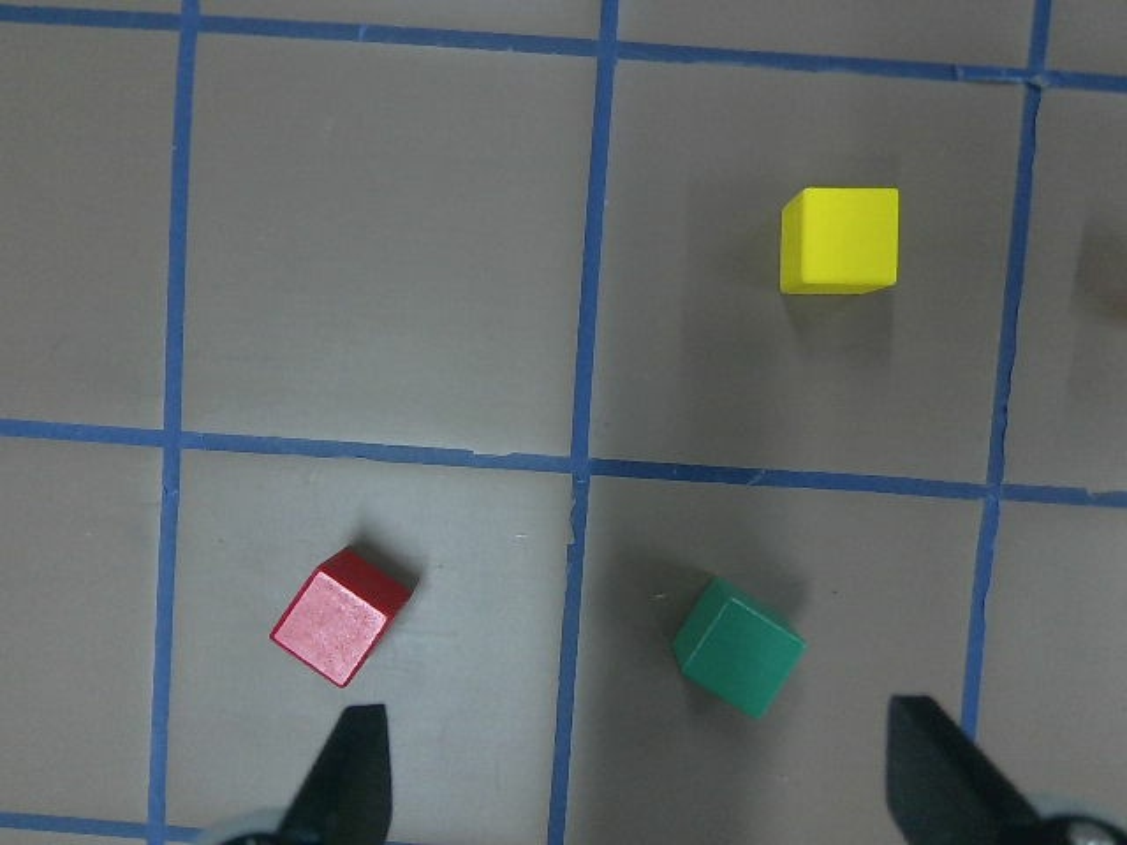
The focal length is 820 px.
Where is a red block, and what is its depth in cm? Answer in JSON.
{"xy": [346, 606], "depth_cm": 42.9}
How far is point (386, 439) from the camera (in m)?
0.476
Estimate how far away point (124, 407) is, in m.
0.475
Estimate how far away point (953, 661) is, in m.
0.482
